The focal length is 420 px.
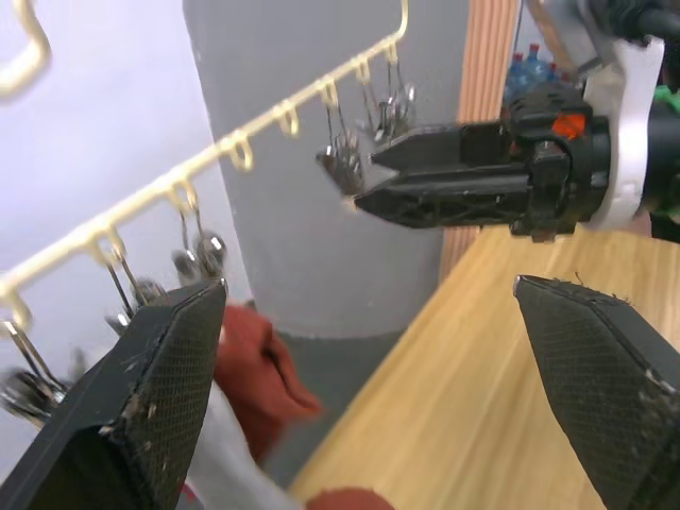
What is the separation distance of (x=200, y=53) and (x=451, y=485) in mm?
923

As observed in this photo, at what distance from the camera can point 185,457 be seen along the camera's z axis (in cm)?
7.4

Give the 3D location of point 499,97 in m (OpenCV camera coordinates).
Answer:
(0.189, -0.178, 0.485)

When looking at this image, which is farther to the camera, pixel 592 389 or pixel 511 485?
pixel 511 485

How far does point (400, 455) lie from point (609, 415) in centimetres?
28.0

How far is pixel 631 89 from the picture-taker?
0.143 metres

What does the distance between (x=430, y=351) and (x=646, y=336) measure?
344 mm

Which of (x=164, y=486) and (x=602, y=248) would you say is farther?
(x=602, y=248)

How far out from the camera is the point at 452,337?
412 millimetres

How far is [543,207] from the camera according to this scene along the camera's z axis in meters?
0.161

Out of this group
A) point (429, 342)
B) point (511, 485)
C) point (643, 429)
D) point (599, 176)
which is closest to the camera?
point (643, 429)

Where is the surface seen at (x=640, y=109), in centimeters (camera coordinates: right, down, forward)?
(10.7, -5.0, 14.6)

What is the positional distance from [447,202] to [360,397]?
0.808 ft

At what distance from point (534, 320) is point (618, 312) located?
0.025 meters

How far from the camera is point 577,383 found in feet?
0.260

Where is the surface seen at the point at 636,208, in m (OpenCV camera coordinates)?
(0.115, -0.016, 0.159)

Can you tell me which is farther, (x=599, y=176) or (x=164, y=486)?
(x=599, y=176)

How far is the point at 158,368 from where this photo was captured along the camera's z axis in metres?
0.066

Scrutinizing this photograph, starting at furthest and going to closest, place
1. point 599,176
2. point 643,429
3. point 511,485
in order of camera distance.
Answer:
point 511,485
point 599,176
point 643,429

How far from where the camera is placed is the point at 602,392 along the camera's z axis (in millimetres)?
71

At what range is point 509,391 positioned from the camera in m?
0.359

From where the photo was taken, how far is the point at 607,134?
0.153m

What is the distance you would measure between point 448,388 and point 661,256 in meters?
0.318
